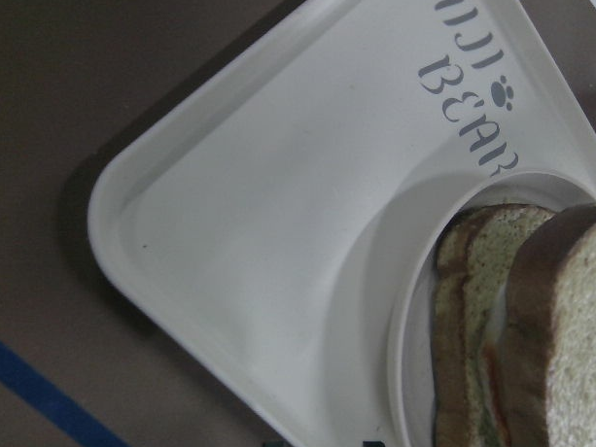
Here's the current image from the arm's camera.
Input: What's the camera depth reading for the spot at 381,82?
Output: Around 22.9 cm.
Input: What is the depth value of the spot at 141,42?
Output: Around 17.7 cm.
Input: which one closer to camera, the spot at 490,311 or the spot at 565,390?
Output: The spot at 565,390.
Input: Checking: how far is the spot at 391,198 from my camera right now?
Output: Around 22.8 cm.
